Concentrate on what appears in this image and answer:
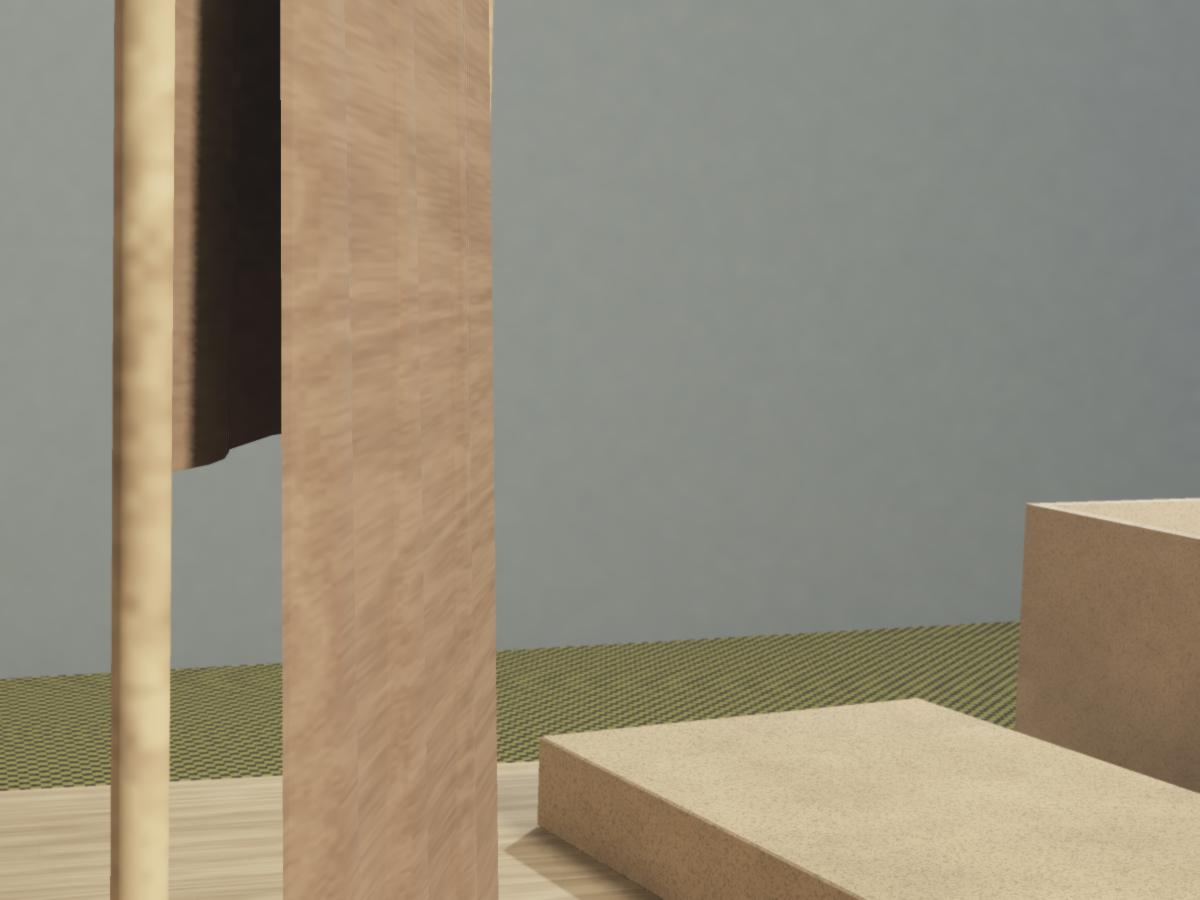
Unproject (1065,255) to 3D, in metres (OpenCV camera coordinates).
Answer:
(1.106, -0.462, 4.652)

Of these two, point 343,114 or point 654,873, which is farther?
point 654,873

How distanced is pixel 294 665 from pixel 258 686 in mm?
3598

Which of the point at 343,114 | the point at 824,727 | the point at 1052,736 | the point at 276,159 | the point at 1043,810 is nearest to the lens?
the point at 343,114

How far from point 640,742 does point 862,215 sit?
3.764 m

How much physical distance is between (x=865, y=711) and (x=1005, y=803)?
0.459 ft

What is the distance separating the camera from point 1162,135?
4.730m

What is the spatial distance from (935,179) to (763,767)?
389.9 cm

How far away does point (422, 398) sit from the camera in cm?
32.4

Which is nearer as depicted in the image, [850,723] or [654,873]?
[654,873]

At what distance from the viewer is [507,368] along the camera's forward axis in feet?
13.505

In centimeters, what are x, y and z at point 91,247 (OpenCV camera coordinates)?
(-97.4, -38.8, 375.2)

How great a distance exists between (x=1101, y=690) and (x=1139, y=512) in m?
0.101

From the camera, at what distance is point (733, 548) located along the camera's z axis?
4374 mm

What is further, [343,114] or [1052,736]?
[1052,736]

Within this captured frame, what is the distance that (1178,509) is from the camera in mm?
887

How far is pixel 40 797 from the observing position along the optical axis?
78.6 centimetres

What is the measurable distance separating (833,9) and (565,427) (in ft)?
3.645

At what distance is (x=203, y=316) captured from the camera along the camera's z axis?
25.0cm

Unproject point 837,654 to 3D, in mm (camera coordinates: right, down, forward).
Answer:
(514, 442, 4236)

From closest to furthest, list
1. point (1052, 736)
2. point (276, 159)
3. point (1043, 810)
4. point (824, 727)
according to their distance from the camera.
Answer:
point (276, 159) < point (1043, 810) < point (824, 727) < point (1052, 736)

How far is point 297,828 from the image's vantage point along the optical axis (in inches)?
9.72

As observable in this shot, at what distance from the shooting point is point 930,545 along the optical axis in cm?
458.2
